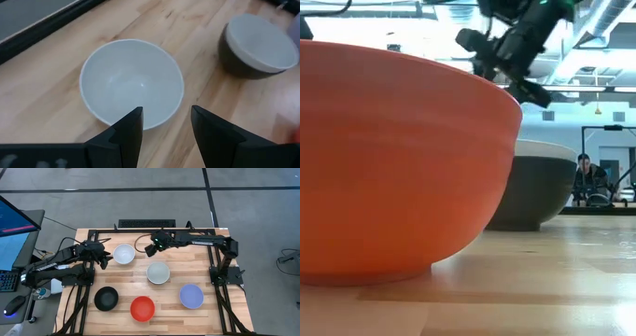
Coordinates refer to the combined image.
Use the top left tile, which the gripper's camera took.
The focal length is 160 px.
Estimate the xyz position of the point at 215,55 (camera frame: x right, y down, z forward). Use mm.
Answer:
(164, -70, 384)

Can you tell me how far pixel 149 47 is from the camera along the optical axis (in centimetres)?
26.7

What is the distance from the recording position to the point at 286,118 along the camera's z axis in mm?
335

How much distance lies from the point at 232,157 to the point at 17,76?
13.41 inches

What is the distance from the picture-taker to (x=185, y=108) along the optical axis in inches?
11.91

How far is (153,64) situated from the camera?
0.282 meters

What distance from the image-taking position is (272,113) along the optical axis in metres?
0.335

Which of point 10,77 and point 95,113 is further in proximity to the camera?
point 10,77

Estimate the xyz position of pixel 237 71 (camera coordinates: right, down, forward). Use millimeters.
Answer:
(181, -26, 318)

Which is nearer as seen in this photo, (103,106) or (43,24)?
(103,106)

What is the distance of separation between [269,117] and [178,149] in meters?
0.223

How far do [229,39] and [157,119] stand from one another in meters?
0.209

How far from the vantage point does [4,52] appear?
10.72 inches

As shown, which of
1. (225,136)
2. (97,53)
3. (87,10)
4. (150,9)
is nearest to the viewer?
(225,136)

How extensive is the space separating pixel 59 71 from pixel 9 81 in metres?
0.077

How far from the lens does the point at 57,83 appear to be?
278mm

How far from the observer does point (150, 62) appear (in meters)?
0.283
